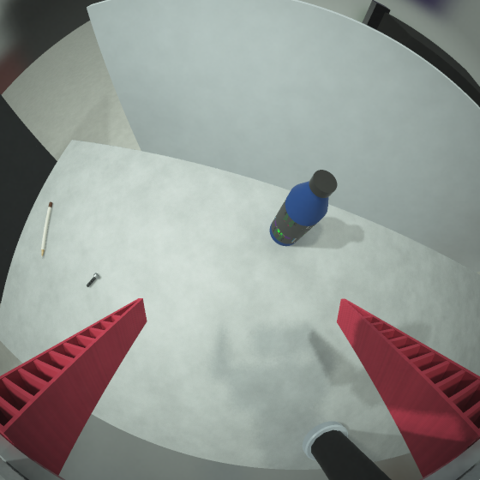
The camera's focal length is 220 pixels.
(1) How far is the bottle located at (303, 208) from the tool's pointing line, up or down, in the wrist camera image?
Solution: 4.5 centimetres up
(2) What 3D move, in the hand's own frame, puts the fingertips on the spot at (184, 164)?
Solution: 11.5 centimetres left; 12.8 centimetres up; 34.4 centimetres forward
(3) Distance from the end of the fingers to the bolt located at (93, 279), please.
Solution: about 35.0 centimetres
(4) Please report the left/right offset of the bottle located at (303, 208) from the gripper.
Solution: 7.4 centimetres right
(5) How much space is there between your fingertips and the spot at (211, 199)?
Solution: about 32.2 centimetres
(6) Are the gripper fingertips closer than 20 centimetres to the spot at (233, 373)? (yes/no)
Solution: no
